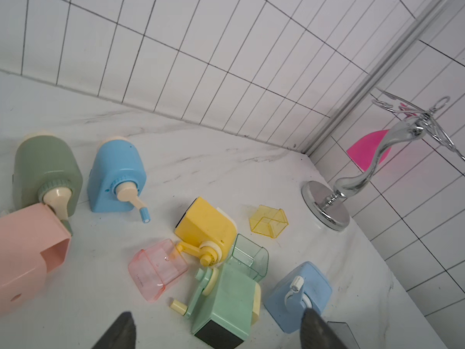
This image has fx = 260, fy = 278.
Prompt: For the next grasp on the olive sharpener at (46,169), shift left or shift right?
Response: Left.

Prompt: How far must the fingertips go to be at the blue sharpener at (118,177)?
Response: 25.4 cm.

Prompt: How far laterally do the gripper fingers have to travel to be aligned with the yellow sharpener at (205,228)?
Response: Left by 0.2 cm.

Prompt: How far is it from the fingertips to the pink tray at (156,269)?
Response: 23.6 cm.

Prompt: Distance from the jaw tips to the olive sharpener at (46,169) along the approach axis?
Response: 17.6 cm.

Prompt: How far should the end effector advance along its axis to be level with the yellow sharpener at (205,228)?
Response: 23.6 cm.

